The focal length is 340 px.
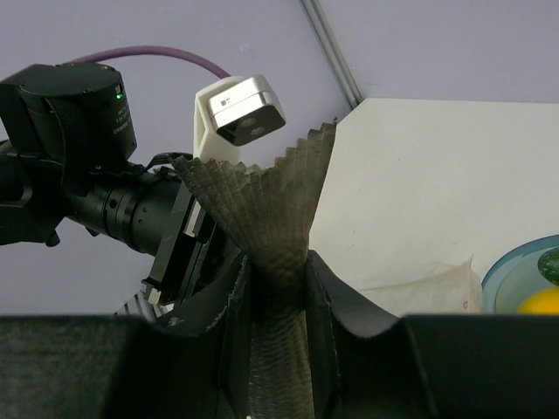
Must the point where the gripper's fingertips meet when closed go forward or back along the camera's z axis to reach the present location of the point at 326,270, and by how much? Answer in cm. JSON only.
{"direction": "back", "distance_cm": 3.2}

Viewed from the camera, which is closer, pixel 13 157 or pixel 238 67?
pixel 13 157

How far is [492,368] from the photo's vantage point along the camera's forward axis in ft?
0.102

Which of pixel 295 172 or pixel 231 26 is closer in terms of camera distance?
pixel 295 172

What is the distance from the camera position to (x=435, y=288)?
0.422 m

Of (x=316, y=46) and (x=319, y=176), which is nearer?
(x=319, y=176)

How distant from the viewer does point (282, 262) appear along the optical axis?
0.389 feet

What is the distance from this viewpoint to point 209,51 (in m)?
0.712

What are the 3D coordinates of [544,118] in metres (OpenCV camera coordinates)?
(0.409, -0.148, 0.528)

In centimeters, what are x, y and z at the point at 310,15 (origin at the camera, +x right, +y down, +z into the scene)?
(6.4, -45.9, 78.6)

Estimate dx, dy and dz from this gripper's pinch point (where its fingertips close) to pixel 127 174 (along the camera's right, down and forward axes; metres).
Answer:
(-0.107, -0.047, 0.089)

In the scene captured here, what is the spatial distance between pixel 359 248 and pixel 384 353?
1.667 feet

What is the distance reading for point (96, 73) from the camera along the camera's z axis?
21.0cm

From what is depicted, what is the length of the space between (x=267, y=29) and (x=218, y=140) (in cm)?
64.4

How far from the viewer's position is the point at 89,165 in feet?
0.727

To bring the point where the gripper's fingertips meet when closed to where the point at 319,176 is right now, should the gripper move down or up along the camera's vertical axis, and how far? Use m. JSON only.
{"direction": "up", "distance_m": 0.032}

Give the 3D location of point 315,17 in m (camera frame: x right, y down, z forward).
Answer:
(0.076, -0.456, 0.789)

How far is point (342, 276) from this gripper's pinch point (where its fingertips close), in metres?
0.386

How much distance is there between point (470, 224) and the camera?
46.3cm

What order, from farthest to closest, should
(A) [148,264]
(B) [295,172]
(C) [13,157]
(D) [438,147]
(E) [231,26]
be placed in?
1. (A) [148,264]
2. (E) [231,26]
3. (D) [438,147]
4. (C) [13,157]
5. (B) [295,172]

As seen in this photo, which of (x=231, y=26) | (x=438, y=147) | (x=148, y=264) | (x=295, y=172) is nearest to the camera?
(x=295, y=172)

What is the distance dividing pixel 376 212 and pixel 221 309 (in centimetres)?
52.1

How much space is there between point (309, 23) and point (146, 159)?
1.620 ft

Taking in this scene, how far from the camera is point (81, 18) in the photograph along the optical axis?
591 mm

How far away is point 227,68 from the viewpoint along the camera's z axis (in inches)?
29.15

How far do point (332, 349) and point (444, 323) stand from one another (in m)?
0.039

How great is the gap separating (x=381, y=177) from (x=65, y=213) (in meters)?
0.516
